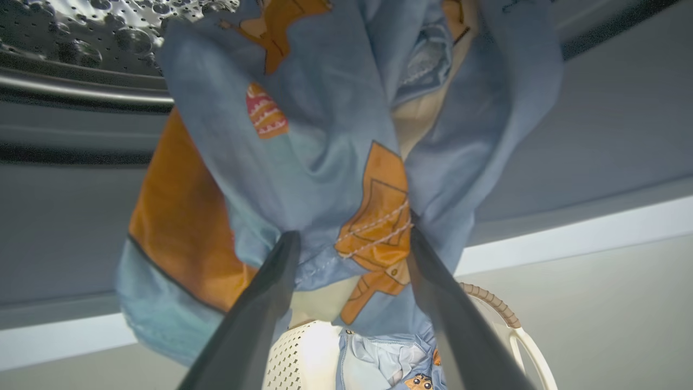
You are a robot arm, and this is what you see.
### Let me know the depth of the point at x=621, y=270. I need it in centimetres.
42.9 cm from the camera.

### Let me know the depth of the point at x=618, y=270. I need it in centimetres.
43.0 cm from the camera.

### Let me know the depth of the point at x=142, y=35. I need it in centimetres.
20.4 cm from the camera.

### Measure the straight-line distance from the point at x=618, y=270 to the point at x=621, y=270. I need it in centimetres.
About 0.6 cm.

